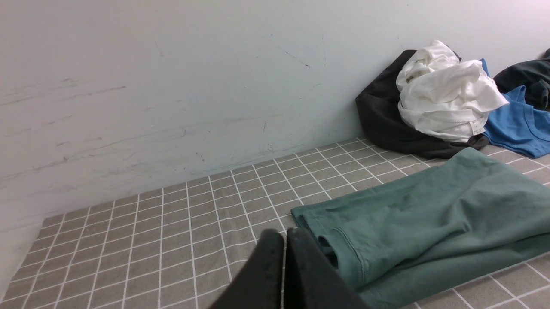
[INFO] the spot at x=184, y=284 z-depth (centimeters): 53
[INFO] line length the spot at x=145, y=240 to the spot at x=33, y=34 (centimeters): 37
[INFO] camera proximity the spot at x=145, y=240 vs the spot at x=475, y=219: spot at x=475, y=219
[INFO] camera-to-spot at x=290, y=247 distance (centimeters): 10
[INFO] farther from viewpoint the spot at x=33, y=34 vs the spot at x=294, y=279: spot at x=33, y=34
[INFO] direct distance the spot at x=14, y=93–the spot at x=290, y=247 (centimeters): 71
